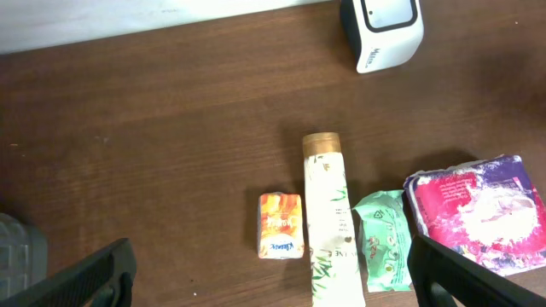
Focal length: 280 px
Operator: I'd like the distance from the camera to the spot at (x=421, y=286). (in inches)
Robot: 3.4 in.
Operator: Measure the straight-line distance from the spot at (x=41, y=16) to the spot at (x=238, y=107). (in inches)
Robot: 11.7 in.
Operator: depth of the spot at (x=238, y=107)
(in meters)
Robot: 0.403 m.
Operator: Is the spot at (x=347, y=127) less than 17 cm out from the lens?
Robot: No.
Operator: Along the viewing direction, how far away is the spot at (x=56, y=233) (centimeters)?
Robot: 35.5 cm.
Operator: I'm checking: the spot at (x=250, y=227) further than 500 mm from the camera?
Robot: No.
